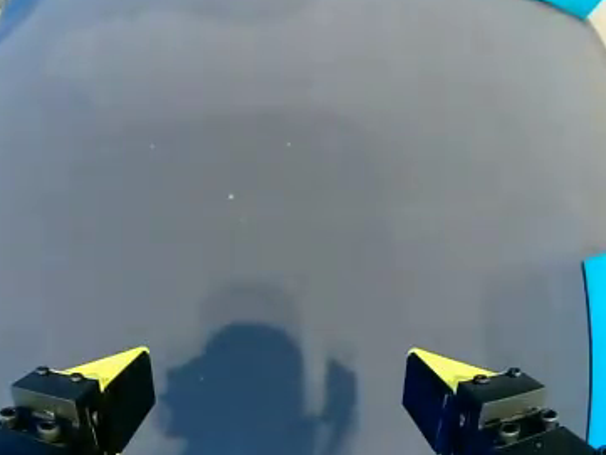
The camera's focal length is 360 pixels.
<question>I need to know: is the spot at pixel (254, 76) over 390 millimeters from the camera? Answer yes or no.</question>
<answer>No</answer>
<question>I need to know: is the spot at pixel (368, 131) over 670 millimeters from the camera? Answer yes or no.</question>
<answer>No</answer>
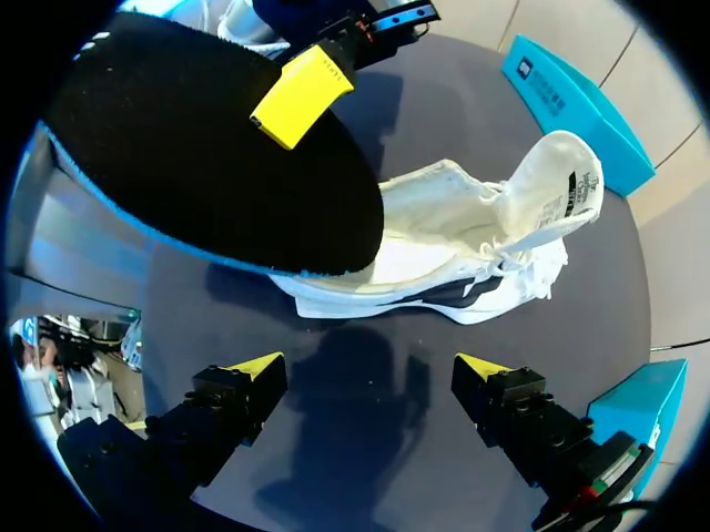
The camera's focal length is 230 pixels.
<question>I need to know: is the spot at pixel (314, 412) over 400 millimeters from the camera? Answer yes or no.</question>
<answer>No</answer>
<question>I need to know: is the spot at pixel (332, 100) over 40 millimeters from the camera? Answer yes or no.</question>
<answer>Yes</answer>
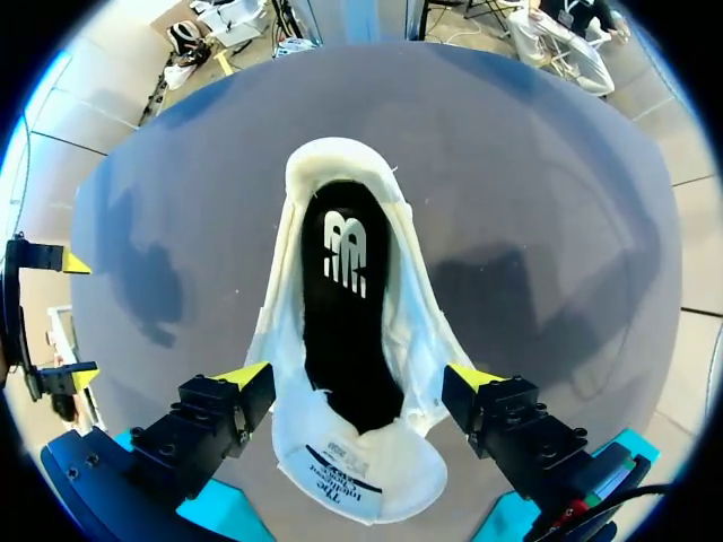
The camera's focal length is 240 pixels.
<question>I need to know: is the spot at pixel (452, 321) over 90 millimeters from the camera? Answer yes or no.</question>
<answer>Yes</answer>
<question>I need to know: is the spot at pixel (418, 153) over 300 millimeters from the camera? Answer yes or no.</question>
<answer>No</answer>
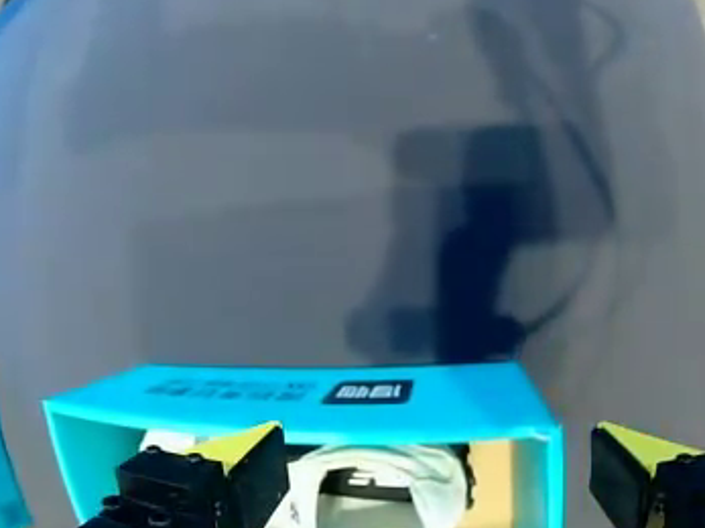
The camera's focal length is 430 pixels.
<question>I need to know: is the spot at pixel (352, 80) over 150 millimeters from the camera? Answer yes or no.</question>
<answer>Yes</answer>
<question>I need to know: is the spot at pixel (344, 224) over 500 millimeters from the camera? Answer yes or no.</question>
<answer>No</answer>
